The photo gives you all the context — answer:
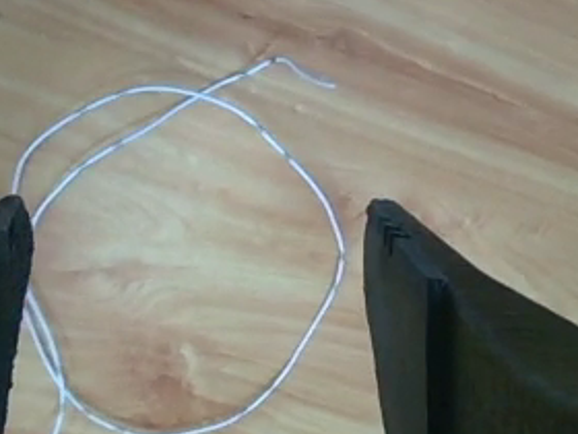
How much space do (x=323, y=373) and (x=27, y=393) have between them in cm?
11.0

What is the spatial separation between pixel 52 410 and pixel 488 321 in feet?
0.885

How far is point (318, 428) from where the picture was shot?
357mm

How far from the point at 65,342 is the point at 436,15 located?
0.570ft

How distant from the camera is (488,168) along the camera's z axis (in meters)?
0.318

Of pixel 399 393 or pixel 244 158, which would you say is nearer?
pixel 399 393

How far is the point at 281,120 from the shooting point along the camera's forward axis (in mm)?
299

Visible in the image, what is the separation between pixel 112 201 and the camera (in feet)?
0.992

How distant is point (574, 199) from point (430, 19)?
0.089 m

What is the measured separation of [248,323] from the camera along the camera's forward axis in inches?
13.04

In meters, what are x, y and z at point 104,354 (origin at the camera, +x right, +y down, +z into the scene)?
(-0.068, 0.049, 0.328)

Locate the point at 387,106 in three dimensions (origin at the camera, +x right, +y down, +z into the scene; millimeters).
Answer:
(33, -38, 302)

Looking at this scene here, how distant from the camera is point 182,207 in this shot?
307 mm

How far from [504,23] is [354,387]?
14.8 cm

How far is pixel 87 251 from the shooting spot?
1.015ft

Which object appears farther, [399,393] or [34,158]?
[34,158]

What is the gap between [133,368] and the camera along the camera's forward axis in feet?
1.091

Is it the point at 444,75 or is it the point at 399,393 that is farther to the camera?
the point at 444,75

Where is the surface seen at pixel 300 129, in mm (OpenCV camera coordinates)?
(4, -30, 301)

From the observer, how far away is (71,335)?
323 millimetres

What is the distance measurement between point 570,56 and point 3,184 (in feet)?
0.648
